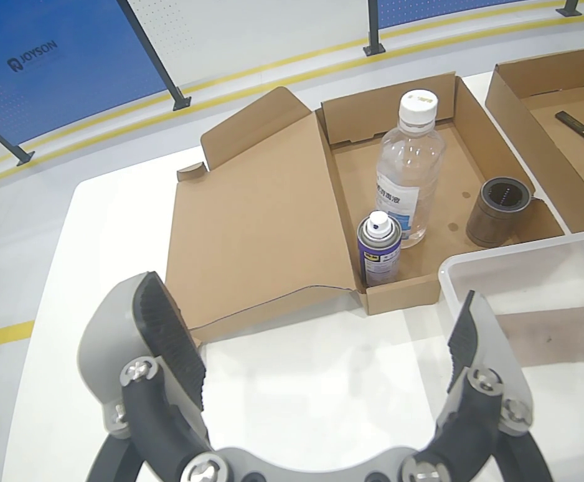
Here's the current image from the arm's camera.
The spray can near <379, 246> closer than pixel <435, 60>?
yes

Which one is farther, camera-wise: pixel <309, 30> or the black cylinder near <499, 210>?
pixel <309, 30>

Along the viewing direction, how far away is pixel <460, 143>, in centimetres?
45.1 cm

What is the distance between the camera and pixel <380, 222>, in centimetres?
27.7 cm

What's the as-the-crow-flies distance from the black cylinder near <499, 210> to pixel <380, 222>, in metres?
0.137 m

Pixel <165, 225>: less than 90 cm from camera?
yes

